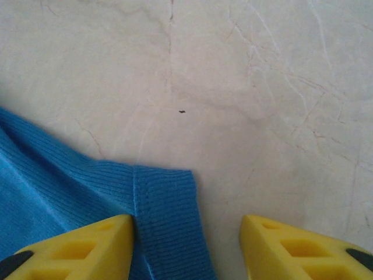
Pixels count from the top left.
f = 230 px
Robot: what's my move to the blue cloth seen at (x=163, y=204) in my own frame, on all axes (centimeters)? Answer in a sentence.
1.0 cm to the left, 0.9 cm up and 0.4 cm forward to get there.
